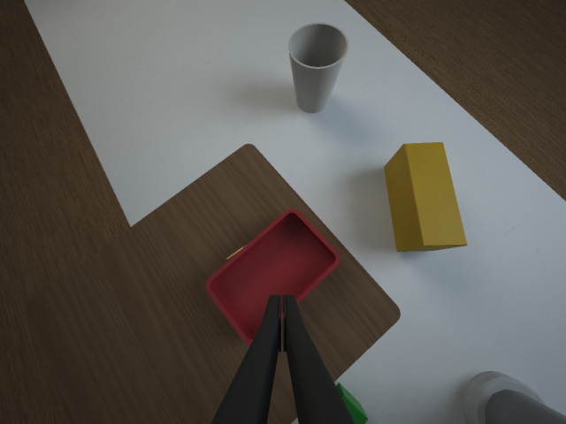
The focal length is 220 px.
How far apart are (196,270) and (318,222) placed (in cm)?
20.2

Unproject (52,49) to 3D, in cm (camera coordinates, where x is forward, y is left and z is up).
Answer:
(47.7, 49.7, 35.2)

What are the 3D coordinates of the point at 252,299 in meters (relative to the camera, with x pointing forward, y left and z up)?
(0.320, 0.044, -0.126)

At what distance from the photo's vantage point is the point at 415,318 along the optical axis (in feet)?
1.005

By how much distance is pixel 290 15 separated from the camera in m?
0.468

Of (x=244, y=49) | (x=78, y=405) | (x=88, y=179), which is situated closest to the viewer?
(x=78, y=405)

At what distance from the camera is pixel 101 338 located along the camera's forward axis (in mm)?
319

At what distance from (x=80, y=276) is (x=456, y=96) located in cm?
193.6

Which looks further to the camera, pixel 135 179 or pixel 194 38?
pixel 194 38

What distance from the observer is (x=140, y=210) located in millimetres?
369

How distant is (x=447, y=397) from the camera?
0.281m

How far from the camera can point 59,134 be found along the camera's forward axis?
146.2 cm

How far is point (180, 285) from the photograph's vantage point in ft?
1.093

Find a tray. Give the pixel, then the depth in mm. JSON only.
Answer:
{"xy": [271, 271], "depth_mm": 329}

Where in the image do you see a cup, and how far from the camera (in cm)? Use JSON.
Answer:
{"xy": [316, 53], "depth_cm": 35.8}

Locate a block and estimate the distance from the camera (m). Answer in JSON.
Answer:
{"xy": [423, 199], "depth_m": 0.277}

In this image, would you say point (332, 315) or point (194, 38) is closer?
point (332, 315)

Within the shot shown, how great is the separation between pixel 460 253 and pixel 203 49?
596 mm

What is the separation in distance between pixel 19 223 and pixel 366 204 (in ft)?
6.377

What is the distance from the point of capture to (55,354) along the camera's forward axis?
317 millimetres
